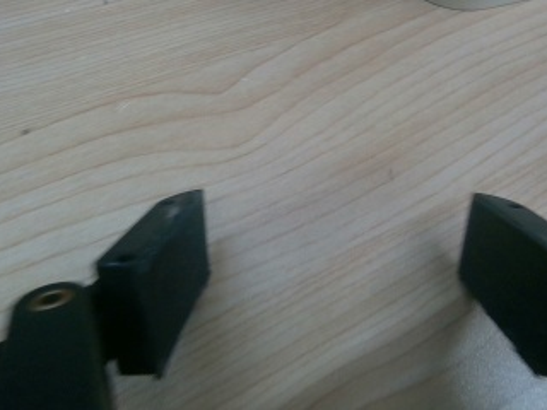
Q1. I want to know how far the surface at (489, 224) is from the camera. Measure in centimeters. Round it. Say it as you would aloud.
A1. eight centimetres

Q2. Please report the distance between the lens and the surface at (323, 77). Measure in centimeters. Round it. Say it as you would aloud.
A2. fourteen centimetres

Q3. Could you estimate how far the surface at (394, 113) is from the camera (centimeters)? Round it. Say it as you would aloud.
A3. thirteen centimetres

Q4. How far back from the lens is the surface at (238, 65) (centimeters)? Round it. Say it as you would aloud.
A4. fourteen centimetres

